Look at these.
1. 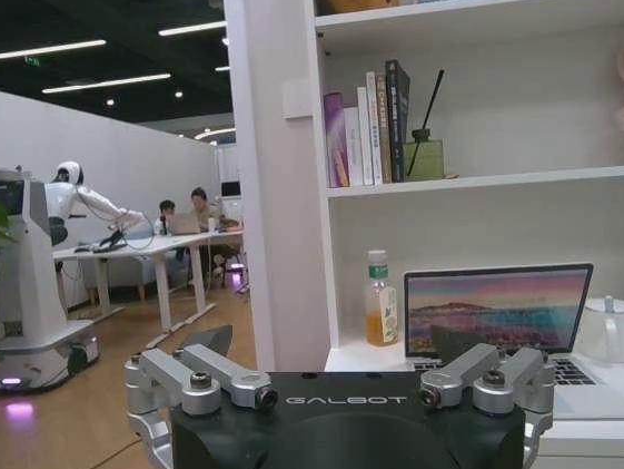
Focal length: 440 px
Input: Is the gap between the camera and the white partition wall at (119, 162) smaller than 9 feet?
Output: no
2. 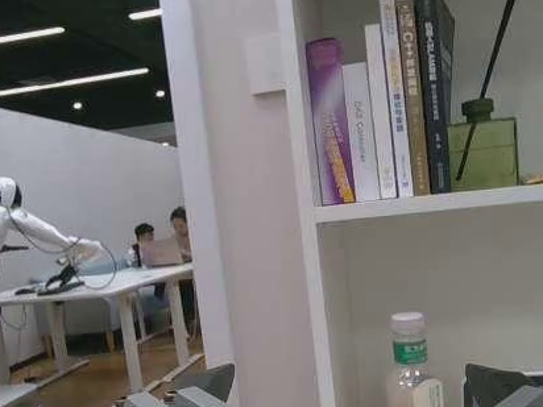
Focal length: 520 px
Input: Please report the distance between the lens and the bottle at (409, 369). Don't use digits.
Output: two feet
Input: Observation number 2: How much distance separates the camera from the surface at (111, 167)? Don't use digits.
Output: nineteen feet
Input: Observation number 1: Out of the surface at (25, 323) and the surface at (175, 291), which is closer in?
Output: the surface at (25, 323)
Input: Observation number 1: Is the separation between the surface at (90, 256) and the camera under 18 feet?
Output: yes
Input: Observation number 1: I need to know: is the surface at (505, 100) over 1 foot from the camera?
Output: yes
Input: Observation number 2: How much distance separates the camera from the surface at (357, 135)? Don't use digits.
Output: two feet
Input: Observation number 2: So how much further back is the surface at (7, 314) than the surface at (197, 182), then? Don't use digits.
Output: eleven feet
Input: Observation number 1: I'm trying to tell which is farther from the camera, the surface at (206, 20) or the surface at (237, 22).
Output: the surface at (206, 20)
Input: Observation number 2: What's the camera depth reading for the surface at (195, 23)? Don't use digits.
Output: three feet
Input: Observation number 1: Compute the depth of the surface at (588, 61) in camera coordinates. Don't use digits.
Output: three feet
